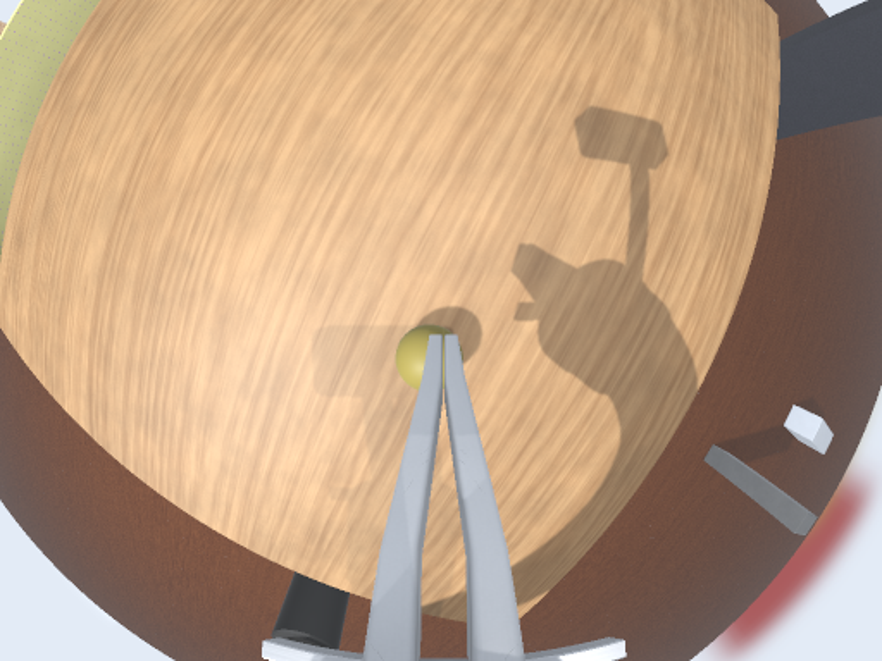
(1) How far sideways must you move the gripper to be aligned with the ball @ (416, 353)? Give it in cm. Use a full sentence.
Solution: For the fingers to line up with the ball @ (416, 353), the hand should shift 1.5 centimeters to the left.
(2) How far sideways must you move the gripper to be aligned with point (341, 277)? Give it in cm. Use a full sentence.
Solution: For the fingers to line up with point (341, 277), the hand should shift 6.9 centimeters to the left.
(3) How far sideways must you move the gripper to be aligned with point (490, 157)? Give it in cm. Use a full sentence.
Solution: For the fingers to line up with point (490, 157), the hand should shift 3.2 centimeters to the right.
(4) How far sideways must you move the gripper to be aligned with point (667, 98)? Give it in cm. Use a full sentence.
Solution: For the fingers to line up with point (667, 98), the hand should shift 19.6 centimeters to the right.
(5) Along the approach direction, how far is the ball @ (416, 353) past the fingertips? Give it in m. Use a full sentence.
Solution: Along the gripper's pointing direction, the ball @ (416, 353) lies ahead of the fingertips by 0.040 meters.
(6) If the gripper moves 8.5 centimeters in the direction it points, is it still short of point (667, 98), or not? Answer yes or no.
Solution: Yes.
